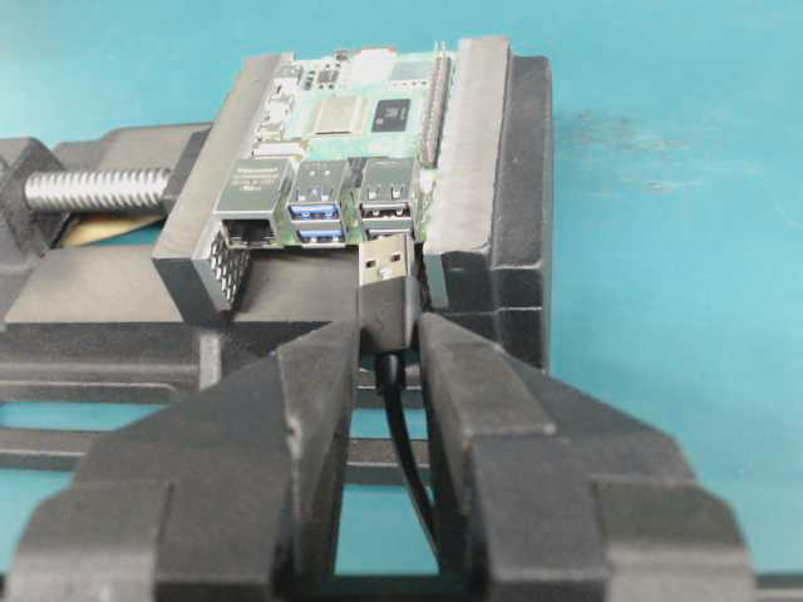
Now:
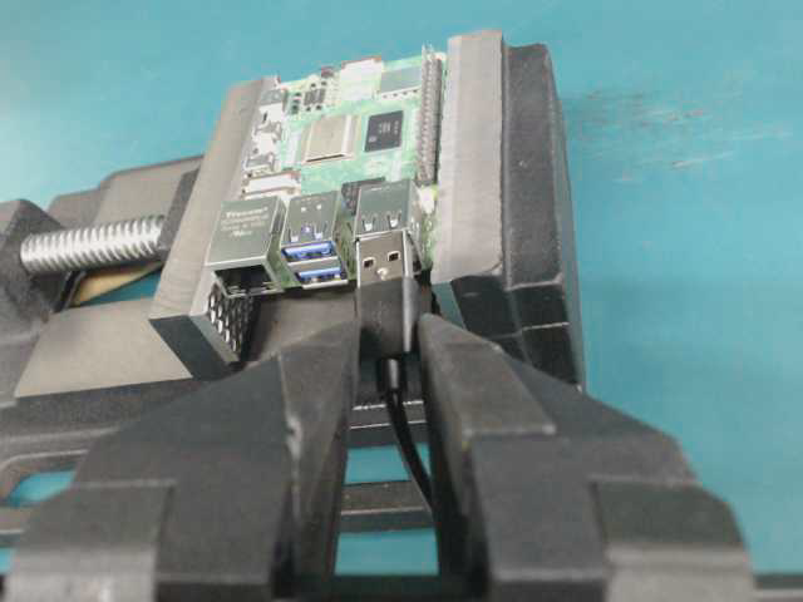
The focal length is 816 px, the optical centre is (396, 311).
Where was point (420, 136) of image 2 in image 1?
[426, 123]
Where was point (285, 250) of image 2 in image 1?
[291, 207]
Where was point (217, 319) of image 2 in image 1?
[217, 266]
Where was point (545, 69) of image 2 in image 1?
[545, 80]
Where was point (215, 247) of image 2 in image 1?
[224, 198]
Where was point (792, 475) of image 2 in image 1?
[726, 470]
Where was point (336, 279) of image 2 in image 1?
[335, 241]
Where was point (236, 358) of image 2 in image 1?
[228, 306]
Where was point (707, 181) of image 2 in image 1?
[679, 204]
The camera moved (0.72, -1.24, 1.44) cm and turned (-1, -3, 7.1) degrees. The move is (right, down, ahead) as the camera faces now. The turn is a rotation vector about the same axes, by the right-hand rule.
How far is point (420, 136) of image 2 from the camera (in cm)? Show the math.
In image 1: (426, 123)
Lens distortion: small
Corrected for the turn = (426, 123) rotated by (1, 3, -7.1) degrees = (444, 103)
Shift in y = 103 − 136 = -33 px
Pixels from centre = 103 − 311 = -208 px
Depth = (focal length × move down − pixels from centre × move ahead) / shift = (816 × (-1.24) − (-208) × 1.44) / (-33) = (-1011.84 − (-299.52)) / (-33) = -712.32 / (-33) = 21.6 cm
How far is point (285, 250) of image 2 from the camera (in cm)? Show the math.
In image 1: (291, 207)
Lens distortion: small
Corrected for the turn = (291, 207) rotated by (1, 3, -7.1) degrees = (321, 204)
Shift in y = 204 − 250 = -46 px
Pixels from centre = 204 − 311 = -107 px
Depth = (focal length × move down − pixels from centre × move ahead) / shift = (816 × (-1.24) − (-107) × 1.44) / (-46) = (-1011.84 − (-154.08)) / (-46) = -857.76 / (-46) = 18.6 cm
